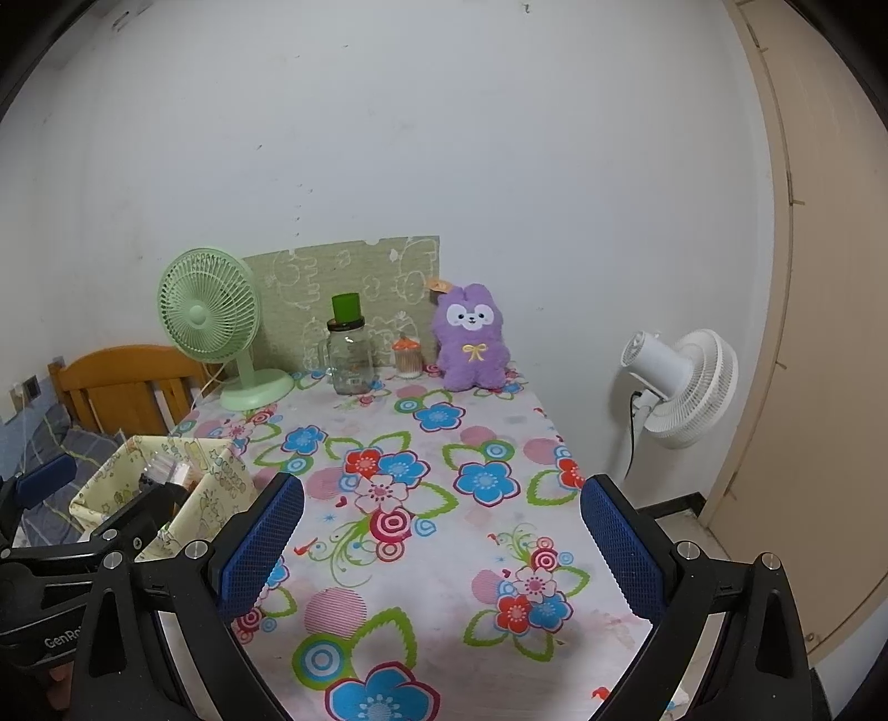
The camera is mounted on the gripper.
Which way in the image would the green lid at (347, 306) need to slide to cover the green desk fan at (208, 296), left or right?
[a] right
[b] left
b
A speaker who always confuses left and right asks for 'the right one' of the green desk fan at (208, 296) and the purple plush bunny at (467, 324) in this picture. Which do they actually want, the green desk fan at (208, 296) or the purple plush bunny at (467, 324)?
[a] the purple plush bunny
[b] the green desk fan
b
After turning this image a quarter turn counterclockwise, is the white fan at (689, 379) above or below the green lid at (347, 306)?
[a] above
[b] below
a
